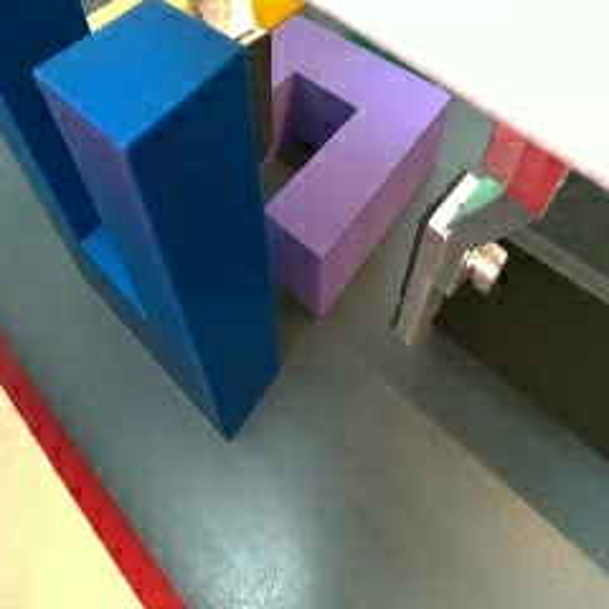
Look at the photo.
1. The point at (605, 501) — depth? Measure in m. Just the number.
0.136
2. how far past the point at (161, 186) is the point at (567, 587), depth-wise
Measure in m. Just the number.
0.049
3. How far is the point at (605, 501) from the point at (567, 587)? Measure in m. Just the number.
0.028
